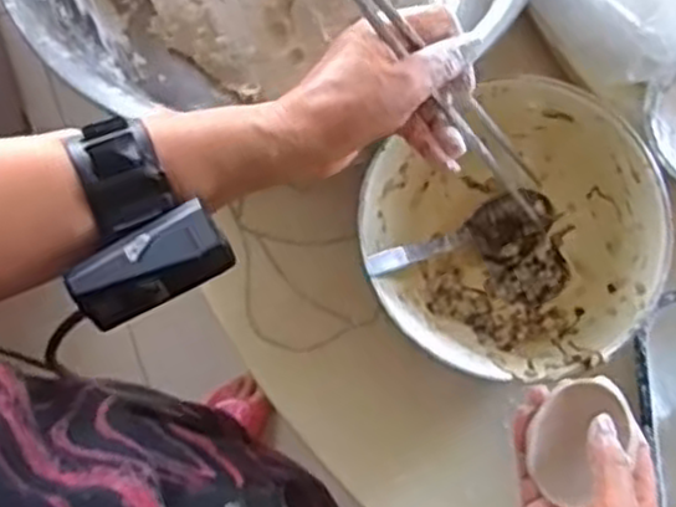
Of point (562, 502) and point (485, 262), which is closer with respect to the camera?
point (562, 502)

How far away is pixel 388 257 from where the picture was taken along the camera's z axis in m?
0.575

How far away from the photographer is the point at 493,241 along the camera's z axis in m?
0.629

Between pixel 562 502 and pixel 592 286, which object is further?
pixel 592 286

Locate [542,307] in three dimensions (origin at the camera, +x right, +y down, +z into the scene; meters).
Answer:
(0.150, 0.039, 0.633)

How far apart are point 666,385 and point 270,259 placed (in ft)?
0.998

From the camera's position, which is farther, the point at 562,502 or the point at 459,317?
the point at 459,317

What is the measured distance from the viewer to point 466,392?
62.3cm

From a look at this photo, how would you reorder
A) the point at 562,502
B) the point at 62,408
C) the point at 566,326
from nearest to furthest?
the point at 62,408
the point at 562,502
the point at 566,326

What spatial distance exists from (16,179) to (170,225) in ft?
0.227

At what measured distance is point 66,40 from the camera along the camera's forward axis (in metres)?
0.588

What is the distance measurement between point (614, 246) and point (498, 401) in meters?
0.141

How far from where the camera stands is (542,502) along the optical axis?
1.584 ft

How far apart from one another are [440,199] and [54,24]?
291 mm

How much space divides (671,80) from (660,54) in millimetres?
59

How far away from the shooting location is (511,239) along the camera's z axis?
622mm

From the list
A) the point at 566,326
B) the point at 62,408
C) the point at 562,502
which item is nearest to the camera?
the point at 62,408

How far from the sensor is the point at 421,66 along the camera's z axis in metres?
0.447

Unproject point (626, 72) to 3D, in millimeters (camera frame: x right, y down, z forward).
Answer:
(197, -123, 571)

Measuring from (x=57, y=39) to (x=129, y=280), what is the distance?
0.810 feet

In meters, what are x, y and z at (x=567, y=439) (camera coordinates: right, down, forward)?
(0.127, 0.102, 0.481)

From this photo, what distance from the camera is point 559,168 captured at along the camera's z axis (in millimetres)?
639

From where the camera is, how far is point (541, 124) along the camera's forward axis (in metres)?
0.623
